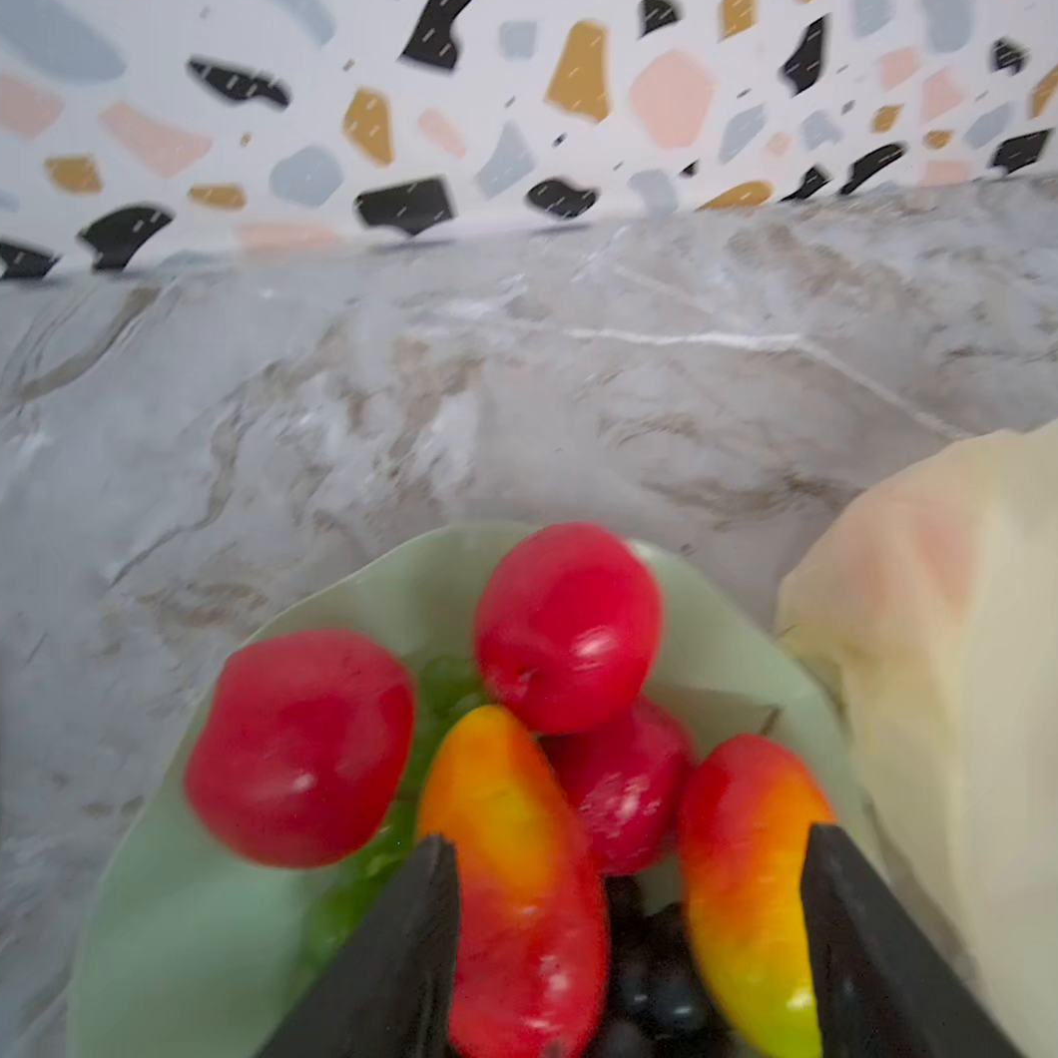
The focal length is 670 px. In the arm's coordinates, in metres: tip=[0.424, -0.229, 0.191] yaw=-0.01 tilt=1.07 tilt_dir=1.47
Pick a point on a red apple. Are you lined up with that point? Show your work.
Red apple: pixel (624, 765)
Where the gripper would land if lowered straight down: (574, 906)
Offset right in the image ≈ 0.019 m
Offset up in the image ≈ 0.040 m
Image right, in the arm's axes = (cos(yaw), sin(yaw)) = (cos(-0.01), sin(-0.01)) = (1.000, -0.010)
Image up, in the arm's axes = (-sin(yaw), cos(yaw)) = (0.010, 1.000)
Move = offset right * image right + offset up * image up = 0.019 * (1.000, -0.010) + 0.040 * (0.010, 1.000) = (0.019, 0.040) m
New position = tip + move = (0.424, -0.229) + (0.019, 0.040) = (0.443, -0.189) m
Distance to move = sqrt(0.019^2 + 0.040^2) = 0.044 m
Lined up (within 0.02 m)? 0.044 >= 0.02, so no
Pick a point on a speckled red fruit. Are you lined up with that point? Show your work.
Speckled red fruit: pixel (571, 598)
Where the gripper would land if lowered straight down: (574, 906)
Offset right in the image ≈ -0.005 m
Offset up in the image ≈ 0.074 m
Image right, in the arm's axes = (cos(yaw), sin(yaw)) = (cos(-0.01), sin(-0.01)) = (1.000, -0.010)
Image up, in the arm's axes = (-sin(yaw), cos(yaw)) = (0.010, 1.000)
Move = offset right * image right + offset up * image up = -0.005 * (1.000, -0.010) + 0.074 * (0.010, 1.000) = (-0.004, 0.074) m
New position = tip + move = (0.424, -0.229) + (-0.004, 0.074) = (0.420, -0.155) m
Distance to move = sqrt((-0.004)^2 + 0.074^2) = 0.074 m
Lined up (within 0.02 m)? 0.074 >= 0.02, so no
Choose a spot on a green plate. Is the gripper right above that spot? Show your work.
Green plate: pixel (192, 939)
Where the gripper would land if lowered straight down: (574, 906)
Offset right in the image ≈ -0.101 m
Offset up in the image ≈ -0.005 m
Image right, in the arm's axes = (cos(yaw), sin(yaw)) = (cos(-0.01), sin(-0.01)) = (1.000, -0.010)
Image up, in the arm's axes = (-sin(yaw), cos(yaw)) = (0.010, 1.000)
Move = offset right * image right + offset up * image up = -0.101 * (1.000, -0.010) + (-0.005) * (0.010, 1.000) = (-0.101, -0.004) m
New position = tip + move = (0.424, -0.229) + (-0.101, -0.004) = (0.323, -0.233) m
Distance to move = sqrt((-0.101)^2 + (-0.004)^2) = 0.101 m
Lined up (within 0.02 m)? 0.101 >= 0.02, so no
